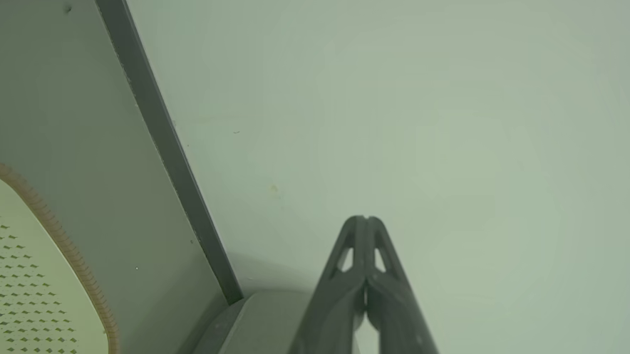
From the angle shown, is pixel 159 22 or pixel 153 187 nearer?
pixel 159 22

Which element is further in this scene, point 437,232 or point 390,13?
point 437,232

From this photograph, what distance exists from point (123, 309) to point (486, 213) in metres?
0.675

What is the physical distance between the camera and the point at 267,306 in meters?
0.800

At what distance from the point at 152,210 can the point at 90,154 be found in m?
0.159

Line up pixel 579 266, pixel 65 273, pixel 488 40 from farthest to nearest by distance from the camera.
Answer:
pixel 579 266 → pixel 488 40 → pixel 65 273

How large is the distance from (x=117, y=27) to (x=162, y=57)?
0.082 m

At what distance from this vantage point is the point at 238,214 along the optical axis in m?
0.747

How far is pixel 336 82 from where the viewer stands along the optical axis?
0.591 metres

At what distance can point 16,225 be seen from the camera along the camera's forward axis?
0.357 metres

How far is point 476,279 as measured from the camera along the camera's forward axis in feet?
2.235

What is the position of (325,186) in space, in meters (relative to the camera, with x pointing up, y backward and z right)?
(-0.021, -0.676, 0.022)

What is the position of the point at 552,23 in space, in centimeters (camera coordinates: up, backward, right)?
(22.3, -47.8, 34.1)

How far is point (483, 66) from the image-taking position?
52.8 centimetres

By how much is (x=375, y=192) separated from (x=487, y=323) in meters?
0.416

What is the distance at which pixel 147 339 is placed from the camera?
0.656 metres

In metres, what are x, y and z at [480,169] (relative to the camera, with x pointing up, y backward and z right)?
(0.015, -0.591, 0.295)

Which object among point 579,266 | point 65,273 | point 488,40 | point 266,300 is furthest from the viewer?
point 266,300

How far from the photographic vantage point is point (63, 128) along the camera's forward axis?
0.564 meters

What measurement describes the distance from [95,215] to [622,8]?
33.15 inches

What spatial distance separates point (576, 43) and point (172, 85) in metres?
0.651

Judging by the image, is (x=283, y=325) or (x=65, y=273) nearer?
(x=65, y=273)

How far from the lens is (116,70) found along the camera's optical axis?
2.195 ft
